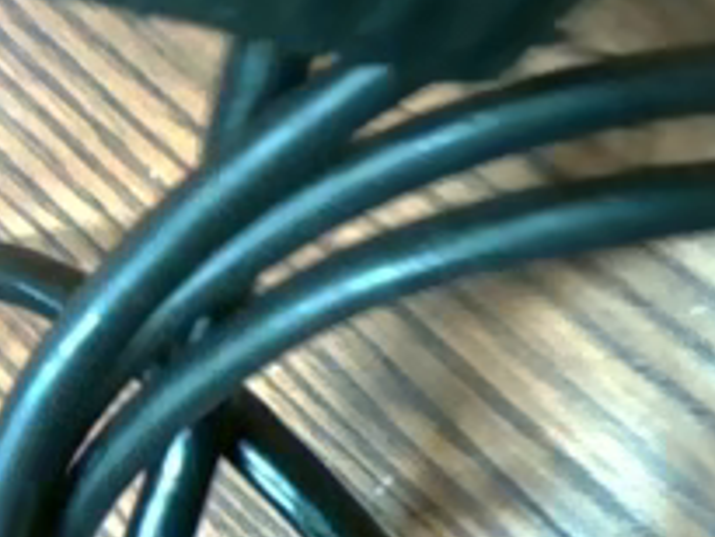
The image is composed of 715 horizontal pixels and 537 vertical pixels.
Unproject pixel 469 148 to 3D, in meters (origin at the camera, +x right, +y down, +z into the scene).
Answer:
(0.008, -0.008, 0.075)

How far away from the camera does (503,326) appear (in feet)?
0.353

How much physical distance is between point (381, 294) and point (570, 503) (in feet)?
0.131

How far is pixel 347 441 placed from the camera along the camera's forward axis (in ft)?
0.388

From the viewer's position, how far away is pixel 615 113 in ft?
0.239

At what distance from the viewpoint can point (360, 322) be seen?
11.7 centimetres

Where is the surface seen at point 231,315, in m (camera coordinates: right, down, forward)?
(-0.008, 0.003, 0.083)

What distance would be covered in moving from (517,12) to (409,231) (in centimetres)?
2.4

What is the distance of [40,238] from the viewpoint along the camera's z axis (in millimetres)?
141

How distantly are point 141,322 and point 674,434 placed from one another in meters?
0.047

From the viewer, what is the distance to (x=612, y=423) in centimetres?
10.2

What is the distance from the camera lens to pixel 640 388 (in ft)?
0.329

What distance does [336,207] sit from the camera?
7.7cm

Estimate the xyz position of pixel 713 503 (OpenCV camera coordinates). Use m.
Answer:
(0.032, 0.021, 0.097)

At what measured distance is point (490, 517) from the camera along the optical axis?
11.0 centimetres
